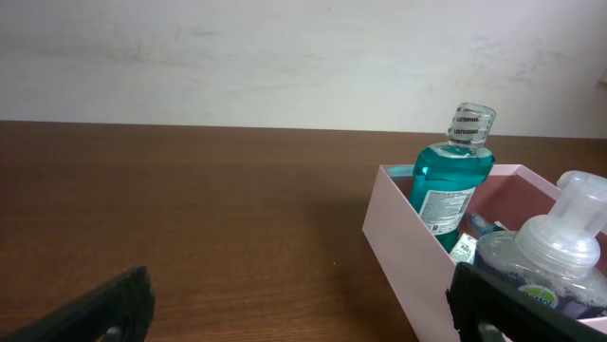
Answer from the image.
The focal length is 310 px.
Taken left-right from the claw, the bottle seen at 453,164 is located 13.6 centimetres right.
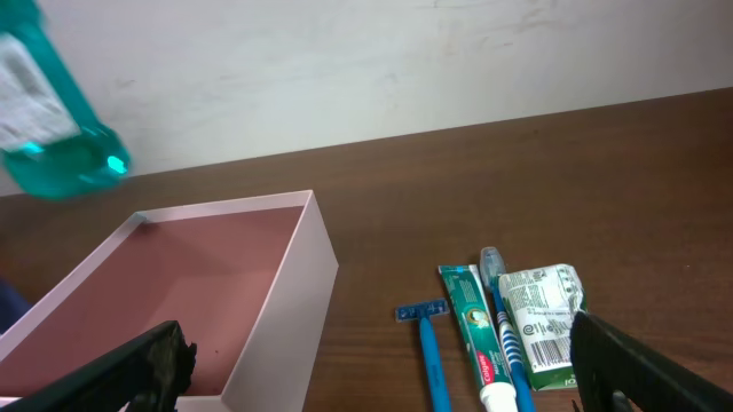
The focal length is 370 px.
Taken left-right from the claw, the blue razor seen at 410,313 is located 3.7 centimetres right.
